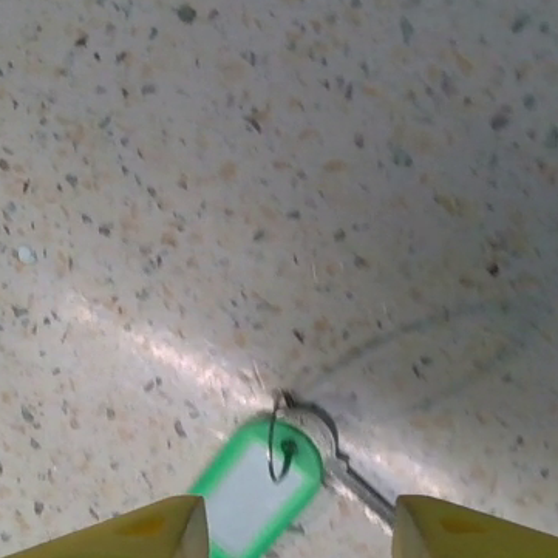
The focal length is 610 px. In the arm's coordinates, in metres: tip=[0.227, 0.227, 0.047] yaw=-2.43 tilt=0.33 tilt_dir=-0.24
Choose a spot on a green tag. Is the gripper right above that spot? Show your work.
Green tag: pixel (252, 507)
Spot straight below the gripper: (333, 430)
Offset right in the picture ≈ -0.018 m
Offset up in the picture ≈ -0.020 m
Picture right, in the arm's axes = (cos(yaw), sin(yaw)) = (cos(-2.43), sin(-2.43)) = (-0.757, -0.653)
Picture up, in the arm's axes = (-sin(yaw), cos(yaw)) = (0.653, -0.757)
Move = offset right * picture right + offset up * picture up = -0.018 * (-0.757, -0.653) + (-0.020) * (0.653, -0.757) = (0.001, 0.027) m
Target = tip + move = (0.227, 0.227) + (0.001, 0.027) = (0.228, 0.254) m
Distance to move = sqrt(0.001^2 + 0.027^2) = 0.027 m
Lined up (within 0.02 m)? 0.027 >= 0.02, so no
